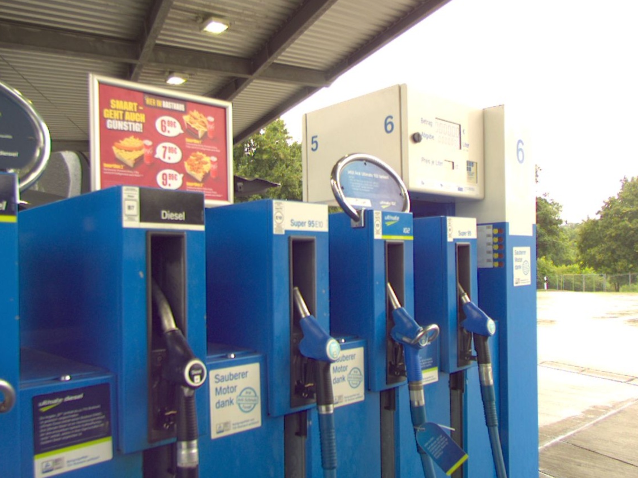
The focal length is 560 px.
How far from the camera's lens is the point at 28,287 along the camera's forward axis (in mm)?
2194

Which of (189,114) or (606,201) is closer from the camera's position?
(189,114)

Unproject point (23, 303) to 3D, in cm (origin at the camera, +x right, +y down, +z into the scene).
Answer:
(-118, 25, 215)

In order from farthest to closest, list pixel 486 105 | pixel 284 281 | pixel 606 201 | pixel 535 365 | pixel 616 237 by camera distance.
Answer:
pixel 606 201
pixel 616 237
pixel 535 365
pixel 486 105
pixel 284 281

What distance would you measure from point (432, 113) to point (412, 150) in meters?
0.31

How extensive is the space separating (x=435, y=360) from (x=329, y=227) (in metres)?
8.07

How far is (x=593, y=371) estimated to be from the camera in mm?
8528

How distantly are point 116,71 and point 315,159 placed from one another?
99 cm

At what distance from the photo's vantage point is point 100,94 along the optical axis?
1.41 metres

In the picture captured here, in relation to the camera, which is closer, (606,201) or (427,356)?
(427,356)

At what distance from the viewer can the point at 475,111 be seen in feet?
7.04

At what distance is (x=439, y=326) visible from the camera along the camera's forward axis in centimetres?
1440

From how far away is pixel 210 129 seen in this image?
1488mm

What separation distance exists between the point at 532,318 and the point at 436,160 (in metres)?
16.8

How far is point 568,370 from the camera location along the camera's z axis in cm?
859

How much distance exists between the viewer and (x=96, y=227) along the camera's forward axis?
10.2 ft

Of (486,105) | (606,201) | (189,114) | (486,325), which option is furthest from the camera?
(606,201)

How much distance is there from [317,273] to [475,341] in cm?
1022

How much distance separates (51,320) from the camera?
2265mm

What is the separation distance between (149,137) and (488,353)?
9.75m

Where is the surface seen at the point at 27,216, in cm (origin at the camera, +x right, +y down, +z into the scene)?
(-57, -4, 106)

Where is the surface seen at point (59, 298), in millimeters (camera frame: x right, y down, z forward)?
(-1053, 233, 2199)
